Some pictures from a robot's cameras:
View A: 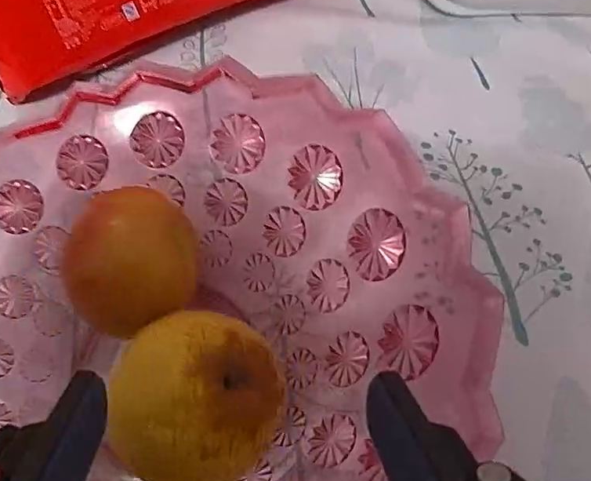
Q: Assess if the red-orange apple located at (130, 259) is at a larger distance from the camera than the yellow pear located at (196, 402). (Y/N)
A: Y
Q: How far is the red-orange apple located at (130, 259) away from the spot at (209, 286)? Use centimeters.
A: Best guess: 6.3 centimeters.
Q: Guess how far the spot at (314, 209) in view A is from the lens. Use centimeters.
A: 21.6 centimeters from the camera.
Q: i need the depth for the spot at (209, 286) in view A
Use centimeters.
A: The camera is 23.5 centimeters from the spot at (209, 286) in view A.
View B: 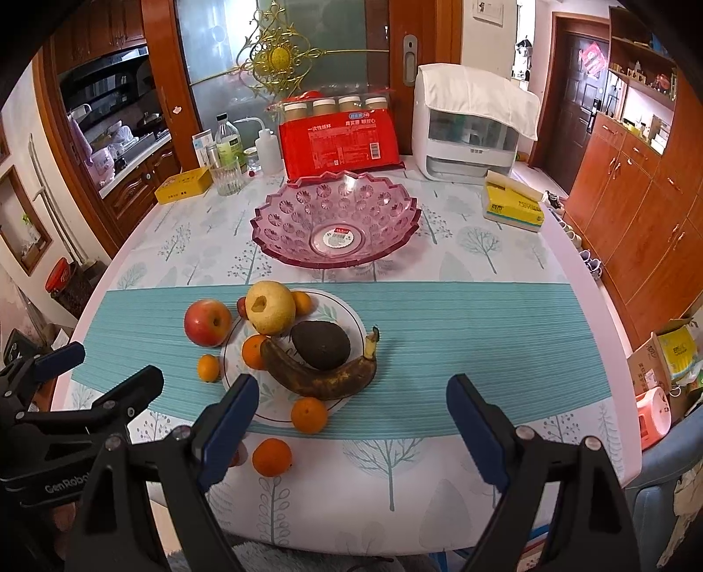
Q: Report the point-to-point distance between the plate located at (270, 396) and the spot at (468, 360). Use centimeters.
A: Straight line: 25.6 centimeters.
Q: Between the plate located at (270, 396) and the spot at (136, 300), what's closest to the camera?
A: It looks like the plate located at (270, 396) is nearer.
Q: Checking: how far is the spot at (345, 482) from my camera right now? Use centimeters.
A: Close to 24.4 centimeters.
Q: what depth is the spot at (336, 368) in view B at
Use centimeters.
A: 29.6 centimeters.
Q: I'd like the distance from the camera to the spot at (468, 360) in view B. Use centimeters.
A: I'd say 32.3 centimeters.
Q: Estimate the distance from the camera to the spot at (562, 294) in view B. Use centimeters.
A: About 37.7 centimeters.
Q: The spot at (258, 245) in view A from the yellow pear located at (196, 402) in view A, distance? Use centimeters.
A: roughly 10.5 centimeters
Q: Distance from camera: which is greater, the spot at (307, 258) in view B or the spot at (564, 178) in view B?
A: The spot at (564, 178) in view B is further.
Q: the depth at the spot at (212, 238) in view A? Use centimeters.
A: About 23.9 centimeters from the camera.
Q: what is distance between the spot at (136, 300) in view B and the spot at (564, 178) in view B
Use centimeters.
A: Just about 338.8 centimeters.
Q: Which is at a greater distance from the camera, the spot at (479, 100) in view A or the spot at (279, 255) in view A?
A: Farther: the spot at (479, 100) in view A
